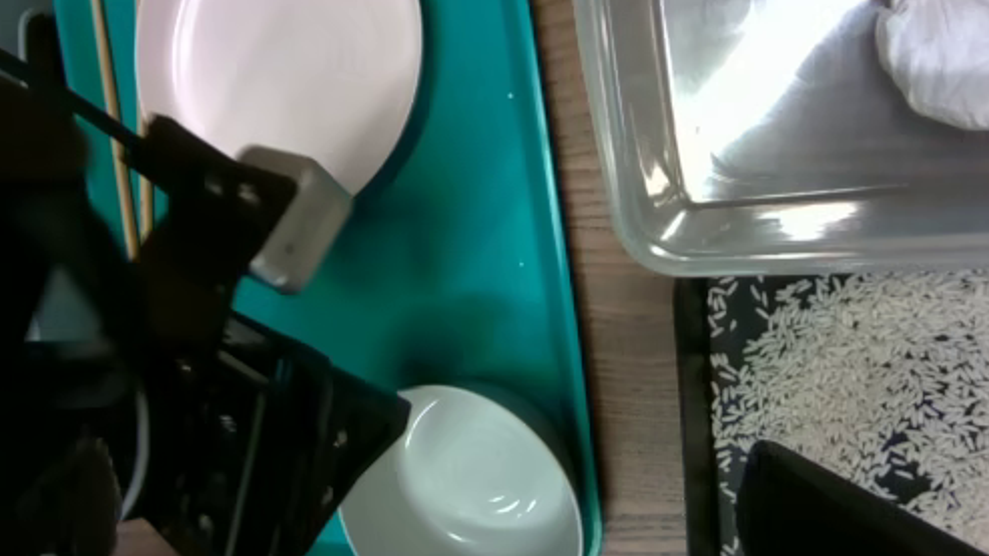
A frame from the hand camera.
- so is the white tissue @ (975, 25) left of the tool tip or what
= No.
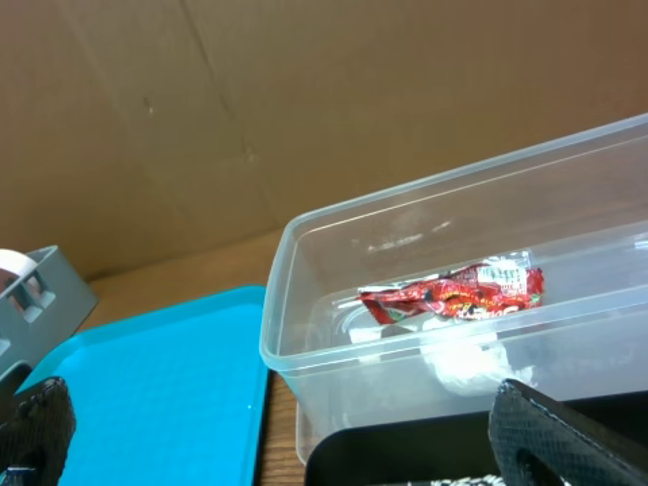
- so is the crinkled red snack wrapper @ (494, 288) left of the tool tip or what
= No.
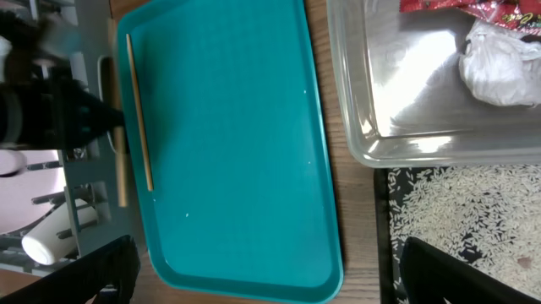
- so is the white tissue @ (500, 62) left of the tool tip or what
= No.
